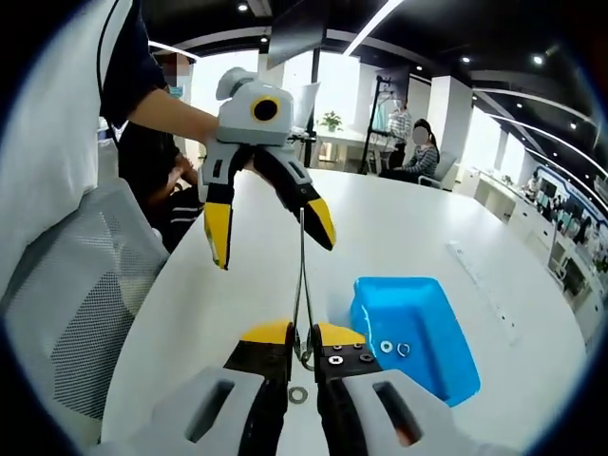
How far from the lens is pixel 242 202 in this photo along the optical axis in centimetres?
46.1

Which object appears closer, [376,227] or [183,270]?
[183,270]

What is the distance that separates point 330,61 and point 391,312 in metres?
4.595

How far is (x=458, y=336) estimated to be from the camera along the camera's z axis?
151 millimetres

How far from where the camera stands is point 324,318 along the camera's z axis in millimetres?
228

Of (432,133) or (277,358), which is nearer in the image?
(277,358)

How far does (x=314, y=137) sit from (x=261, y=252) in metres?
0.796

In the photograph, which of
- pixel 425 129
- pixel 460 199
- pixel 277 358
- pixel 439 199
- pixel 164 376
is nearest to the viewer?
pixel 277 358

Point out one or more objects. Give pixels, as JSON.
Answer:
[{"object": "tweezers", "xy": [302, 271]}]

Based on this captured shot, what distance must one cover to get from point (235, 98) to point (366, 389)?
0.707 ft

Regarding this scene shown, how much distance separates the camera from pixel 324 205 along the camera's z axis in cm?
19.1

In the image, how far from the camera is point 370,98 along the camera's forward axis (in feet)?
11.190

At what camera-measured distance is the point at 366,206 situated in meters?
0.507

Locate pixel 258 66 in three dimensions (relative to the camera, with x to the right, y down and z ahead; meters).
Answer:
(-1.002, -3.594, 3.149)

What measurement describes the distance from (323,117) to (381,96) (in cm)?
142.0

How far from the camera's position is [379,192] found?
2.005ft

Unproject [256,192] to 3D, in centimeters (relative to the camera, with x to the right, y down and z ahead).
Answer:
(-12.8, -10.6, 51.7)

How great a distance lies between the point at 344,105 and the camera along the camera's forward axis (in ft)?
11.590
